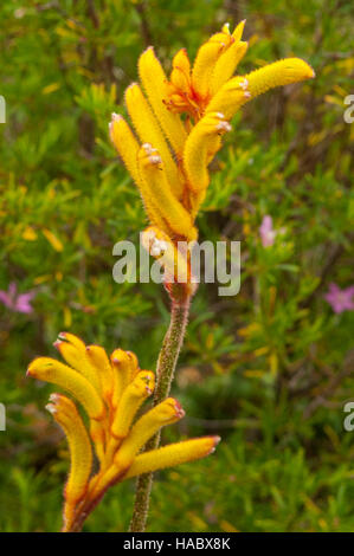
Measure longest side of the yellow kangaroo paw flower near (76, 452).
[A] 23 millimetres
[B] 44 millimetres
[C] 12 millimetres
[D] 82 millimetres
B
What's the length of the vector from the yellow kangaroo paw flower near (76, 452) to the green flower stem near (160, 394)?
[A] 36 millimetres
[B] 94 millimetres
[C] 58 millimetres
A
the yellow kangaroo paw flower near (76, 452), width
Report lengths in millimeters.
7 millimetres.
